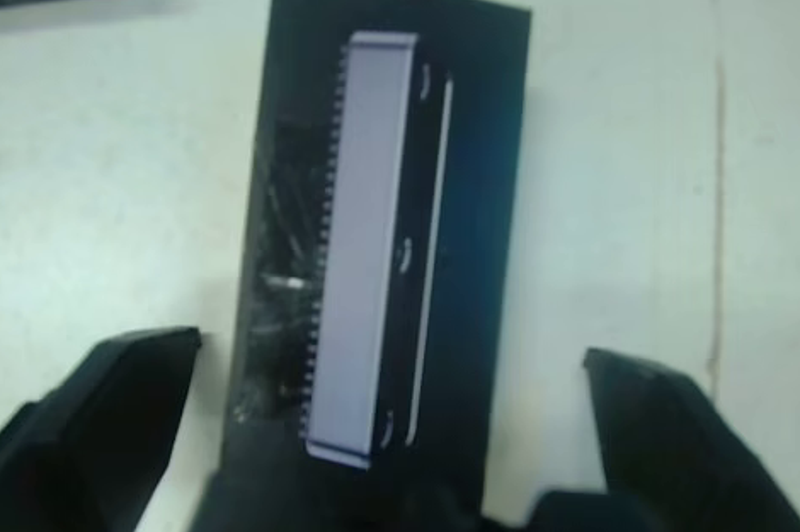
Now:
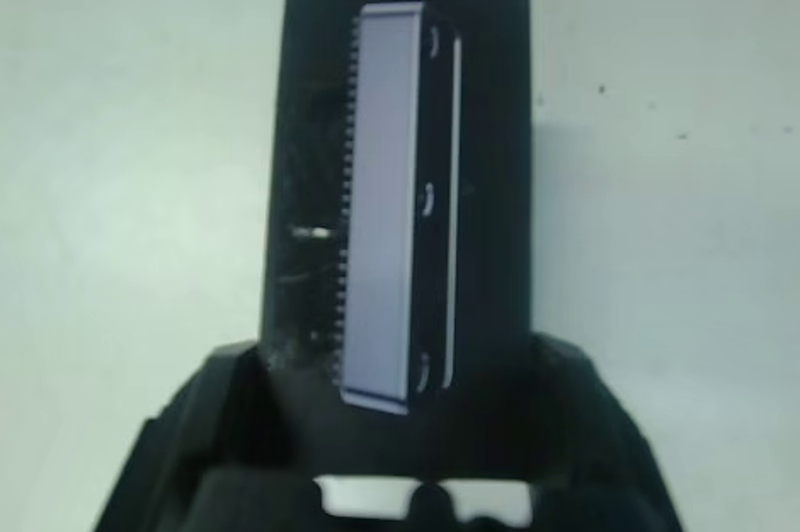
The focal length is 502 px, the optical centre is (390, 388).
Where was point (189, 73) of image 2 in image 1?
out of view
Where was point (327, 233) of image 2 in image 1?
moved
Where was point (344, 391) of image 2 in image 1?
moved
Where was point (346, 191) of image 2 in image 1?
moved
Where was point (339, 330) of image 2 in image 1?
moved
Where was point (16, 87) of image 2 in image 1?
out of view
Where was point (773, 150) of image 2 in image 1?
out of view
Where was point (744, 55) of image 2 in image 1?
out of view
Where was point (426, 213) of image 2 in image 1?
moved
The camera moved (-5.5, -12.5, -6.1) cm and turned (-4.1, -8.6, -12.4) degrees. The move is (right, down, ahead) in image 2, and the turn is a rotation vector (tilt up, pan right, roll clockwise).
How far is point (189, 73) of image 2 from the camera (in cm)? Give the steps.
Same point in image 1: out of view, so can't triangulate
Depth: about 17.1 cm
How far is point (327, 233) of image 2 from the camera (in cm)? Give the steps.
Same point in image 1: it moved, so can't triangulate
Depth: about 9.8 cm
